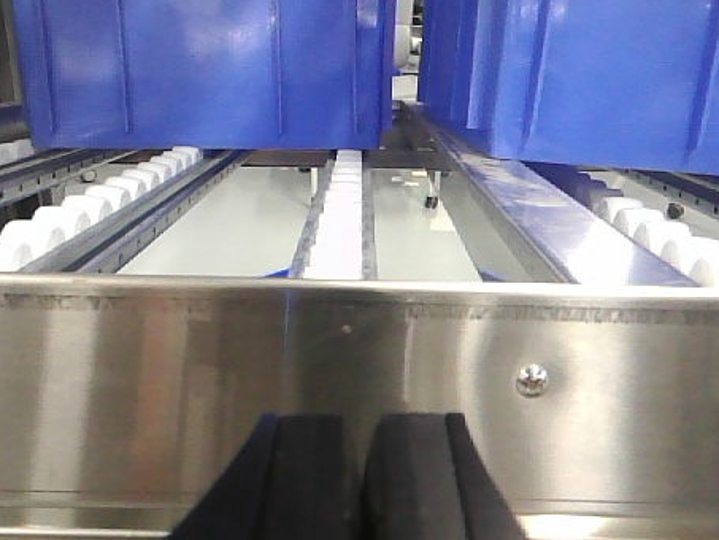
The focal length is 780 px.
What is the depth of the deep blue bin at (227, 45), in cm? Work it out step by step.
Actual span ≈ 32.4 cm
Endpoints: (19, 44), (392, 47)
Apparent span = √((392 - 19)² + (47 - 44)²) = 373 px
Distance from the camera = focal length · actual span / apparent span = 780 · 32.4 / 373 = 67.8 cm
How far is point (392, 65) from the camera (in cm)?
68.3
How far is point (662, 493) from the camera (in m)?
0.219
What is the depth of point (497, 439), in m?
0.215
